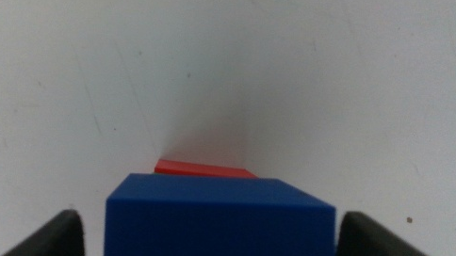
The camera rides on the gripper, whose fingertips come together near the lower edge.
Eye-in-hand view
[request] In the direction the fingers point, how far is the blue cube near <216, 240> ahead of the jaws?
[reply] 1.7 cm.
